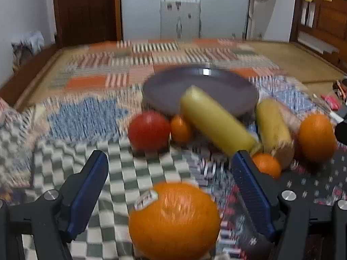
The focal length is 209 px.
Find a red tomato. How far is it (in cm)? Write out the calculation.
Pixel: (149, 130)
Endpoints: (127, 132), (170, 132)
Size in pixels = 170 − 127 = 43 px
Physical size ≈ 4.9 cm
Distance = focal length × physical size ÷ size in pixels = 209 × 4.9 ÷ 43 = 23.8 cm
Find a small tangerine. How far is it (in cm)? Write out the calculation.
Pixel: (181, 129)
Endpoints: (179, 115), (183, 145)
Size in pixels = √((183 − 179)² + (145 − 115)²) = 30 px
Physical size ≈ 3.7 cm
Distance = focal length × physical size ÷ size in pixels = 209 × 3.7 ÷ 30 = 25.8 cm
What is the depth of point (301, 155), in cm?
22.6
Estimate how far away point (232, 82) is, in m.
0.383
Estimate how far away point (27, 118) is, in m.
0.306
